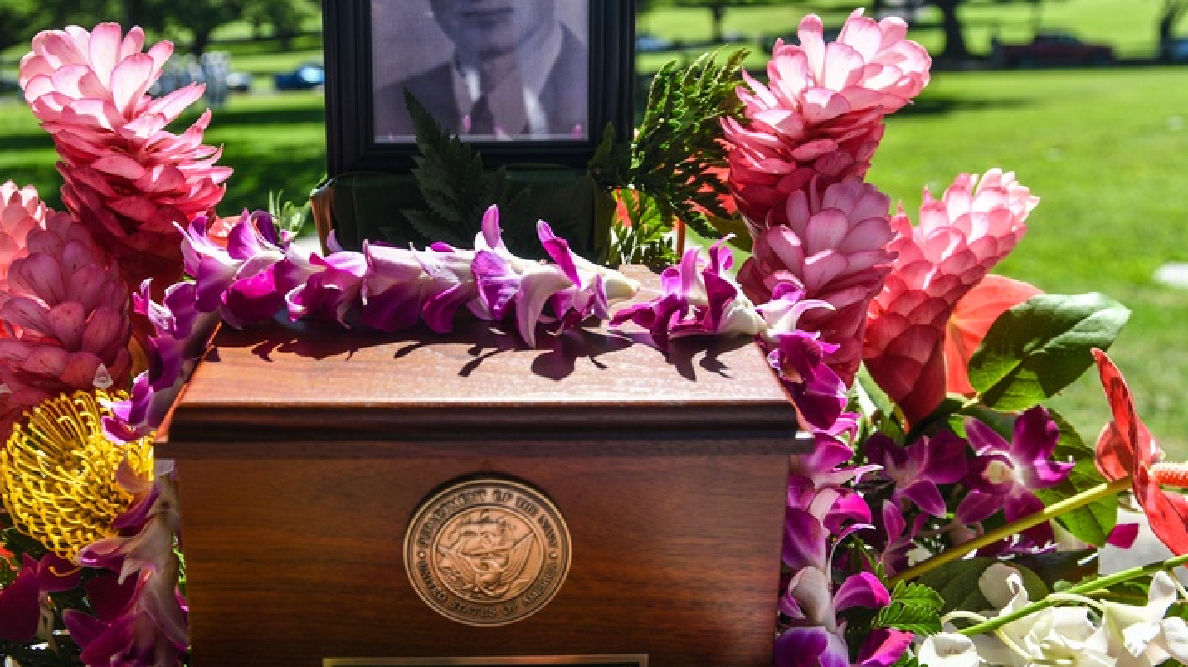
Operator: Determine the physical width of the bronze medallion on urn at (486, 551). [cm]
Robot: 6.3 centimetres
Operator: Camera distance of the bronze medallion on urn at (486, 551) in cm?
Robot: 53.1 centimetres
Operator: How far is the pink ginger flower at (25, 316) from me, looking through this camera in cm?
Robot: 58.9 centimetres
